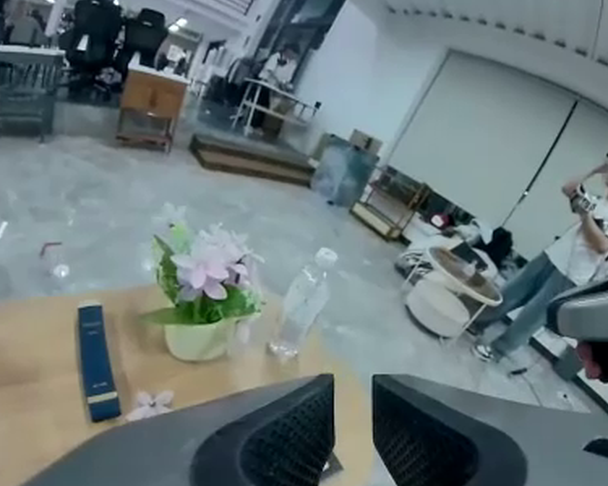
> I want the one farther from the camera, the spot at pixel [282, 339] or the flowers at [208, 272].
the spot at pixel [282, 339]
